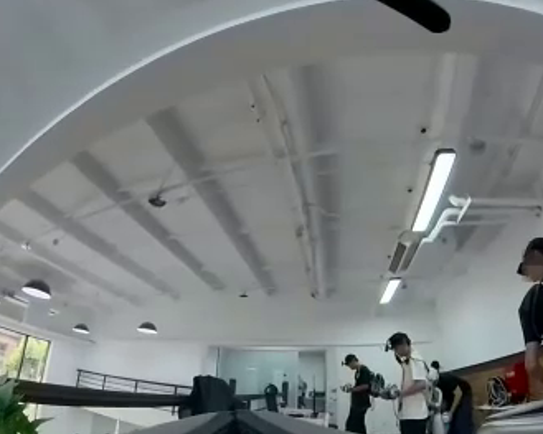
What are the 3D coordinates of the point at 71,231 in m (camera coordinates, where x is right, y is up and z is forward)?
(-3.667, -0.062, 3.841)

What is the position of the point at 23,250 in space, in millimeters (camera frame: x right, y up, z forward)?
(-5403, -340, 3978)

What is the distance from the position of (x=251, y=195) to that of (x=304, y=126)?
1367 mm

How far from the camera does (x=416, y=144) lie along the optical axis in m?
2.65

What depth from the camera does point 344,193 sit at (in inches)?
132.83

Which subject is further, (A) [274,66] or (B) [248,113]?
(B) [248,113]

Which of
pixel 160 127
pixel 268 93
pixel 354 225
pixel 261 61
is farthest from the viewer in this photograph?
pixel 354 225

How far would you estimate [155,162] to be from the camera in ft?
10.51

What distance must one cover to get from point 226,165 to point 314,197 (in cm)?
117.2

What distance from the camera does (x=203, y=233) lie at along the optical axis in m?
4.47

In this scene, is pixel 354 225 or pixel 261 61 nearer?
pixel 261 61

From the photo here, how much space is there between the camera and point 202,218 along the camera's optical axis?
4.12 meters

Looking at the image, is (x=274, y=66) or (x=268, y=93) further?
(x=268, y=93)

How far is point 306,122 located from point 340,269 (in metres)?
3.30

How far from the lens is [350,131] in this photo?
265.4 centimetres

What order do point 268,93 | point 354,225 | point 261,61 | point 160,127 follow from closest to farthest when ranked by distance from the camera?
1. point 261,61
2. point 268,93
3. point 160,127
4. point 354,225

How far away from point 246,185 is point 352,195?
1400 millimetres

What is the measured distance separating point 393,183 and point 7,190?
382.0 centimetres

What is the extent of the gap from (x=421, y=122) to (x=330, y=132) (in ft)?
3.03

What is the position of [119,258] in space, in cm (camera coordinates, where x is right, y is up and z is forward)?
(-329.7, -75.9, 481.8)

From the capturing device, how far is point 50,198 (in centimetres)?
341.2

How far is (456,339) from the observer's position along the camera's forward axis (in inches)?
160.74

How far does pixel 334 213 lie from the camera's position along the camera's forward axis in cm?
368.0
